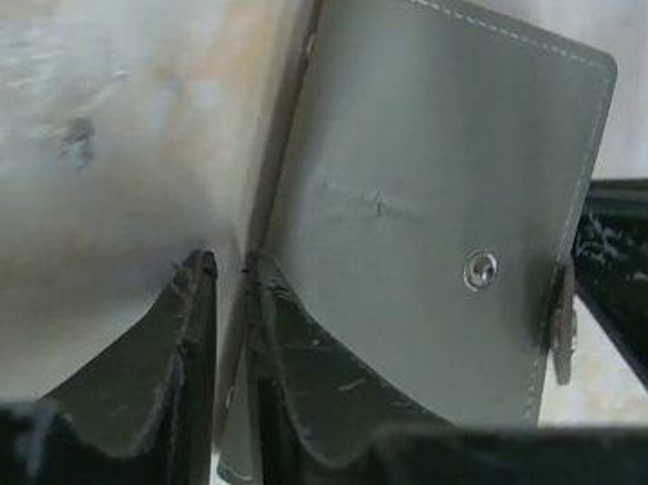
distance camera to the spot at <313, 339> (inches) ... 4
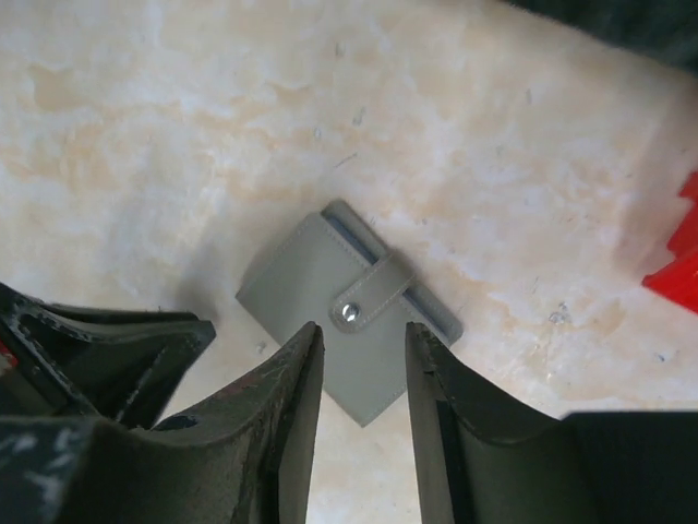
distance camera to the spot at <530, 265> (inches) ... 10
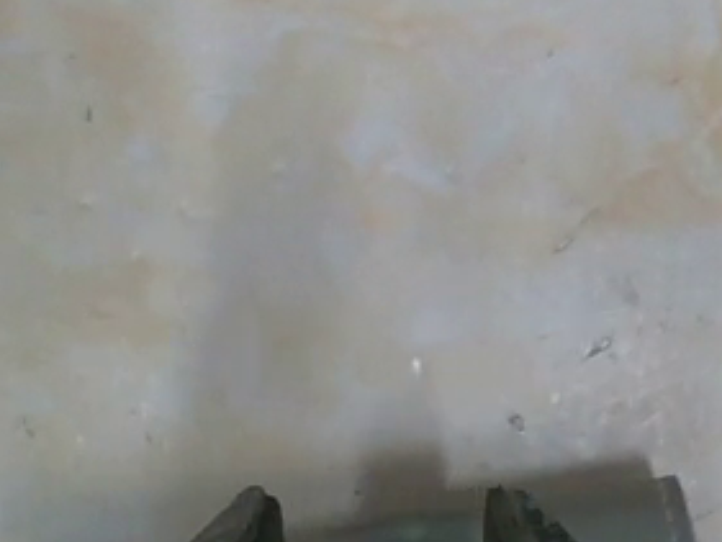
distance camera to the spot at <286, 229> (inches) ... 7
